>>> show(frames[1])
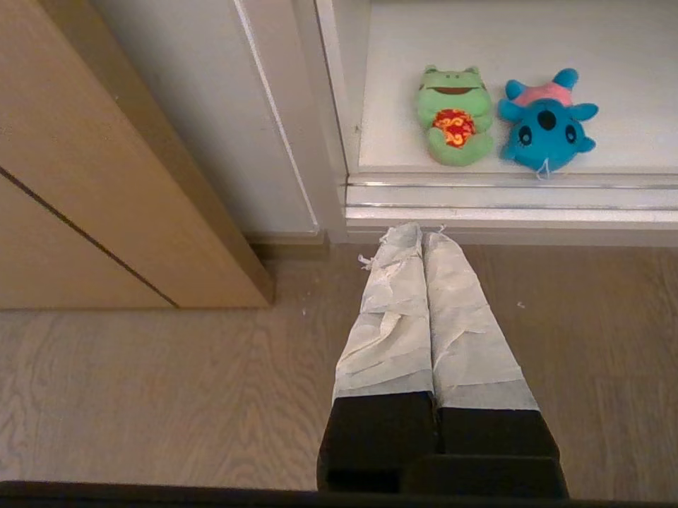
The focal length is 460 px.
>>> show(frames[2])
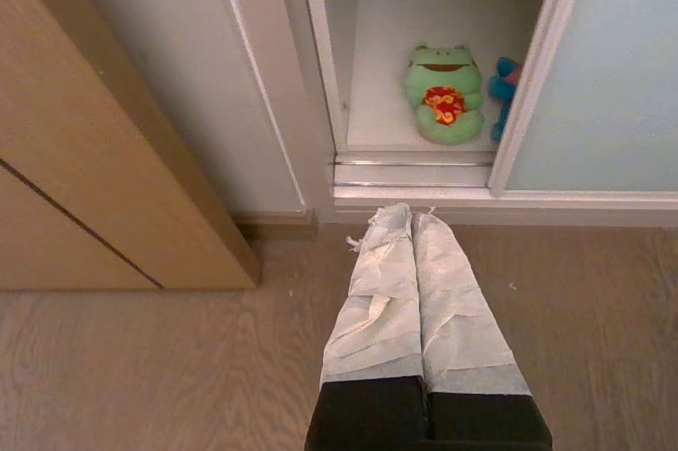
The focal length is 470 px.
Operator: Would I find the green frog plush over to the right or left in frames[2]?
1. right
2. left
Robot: 1. right
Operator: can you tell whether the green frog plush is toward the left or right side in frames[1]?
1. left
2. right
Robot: 2. right
